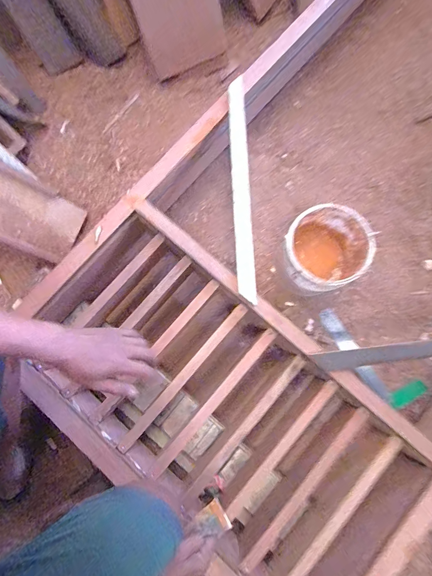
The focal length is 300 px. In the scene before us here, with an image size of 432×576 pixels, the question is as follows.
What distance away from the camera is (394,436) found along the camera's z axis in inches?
25.16

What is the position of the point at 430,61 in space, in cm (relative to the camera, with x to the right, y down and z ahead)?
(71.4, -75.6, 103.3)

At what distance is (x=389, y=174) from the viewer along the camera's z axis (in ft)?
3.078

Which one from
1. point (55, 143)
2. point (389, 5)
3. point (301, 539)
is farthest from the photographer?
point (389, 5)

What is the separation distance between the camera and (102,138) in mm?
928

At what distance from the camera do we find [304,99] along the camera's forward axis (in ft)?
3.209

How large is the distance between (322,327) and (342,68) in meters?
0.848

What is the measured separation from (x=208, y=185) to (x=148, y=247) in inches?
12.79

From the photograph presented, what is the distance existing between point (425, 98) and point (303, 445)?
1119 mm

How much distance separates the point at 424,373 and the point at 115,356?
2.629 ft

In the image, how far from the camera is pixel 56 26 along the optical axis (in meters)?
0.952

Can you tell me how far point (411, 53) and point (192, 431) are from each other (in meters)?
1.358

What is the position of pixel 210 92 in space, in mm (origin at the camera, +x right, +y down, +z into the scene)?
(-18, -633, 978)

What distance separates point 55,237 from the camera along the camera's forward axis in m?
0.820

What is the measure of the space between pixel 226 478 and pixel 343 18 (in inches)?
51.93

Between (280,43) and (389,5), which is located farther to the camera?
(389,5)

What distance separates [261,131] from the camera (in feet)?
3.108

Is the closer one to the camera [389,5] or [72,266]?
[72,266]

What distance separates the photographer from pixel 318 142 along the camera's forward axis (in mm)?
952

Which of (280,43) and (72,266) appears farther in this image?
(280,43)

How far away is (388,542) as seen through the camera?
0.595m

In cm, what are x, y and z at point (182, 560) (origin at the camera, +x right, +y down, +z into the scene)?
(-5.3, 42.0, 46.4)

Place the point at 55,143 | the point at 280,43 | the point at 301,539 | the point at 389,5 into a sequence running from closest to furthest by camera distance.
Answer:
the point at 301,539
the point at 280,43
the point at 55,143
the point at 389,5
